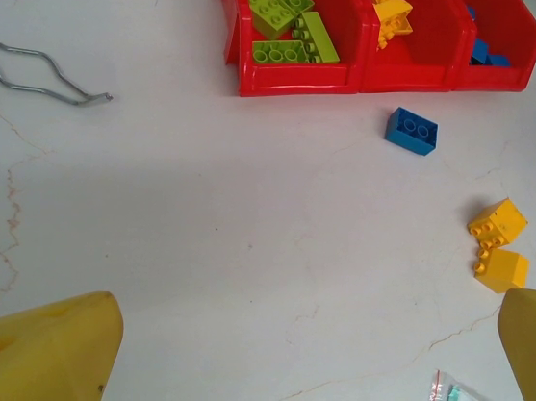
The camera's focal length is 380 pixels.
Between the blue brick at 482,54 and the yellow lego at 499,223, how far is it?
(A) 31 cm
(B) 22 cm
(C) 16 cm
Answer: B
Depth estimate for the blue lego at 410,131, please.
(A) 56 cm
(B) 27 cm
(C) 39 cm
(D) 81 cm
Answer: C
how long the blue lego at 410,131 in real life
(A) 3 cm
(B) 5 cm
Answer: B
Which of the blue brick at 482,54 or the yellow lego at 499,223 is the shorter distance from the camera?
(A) the blue brick
(B) the yellow lego
Answer: B
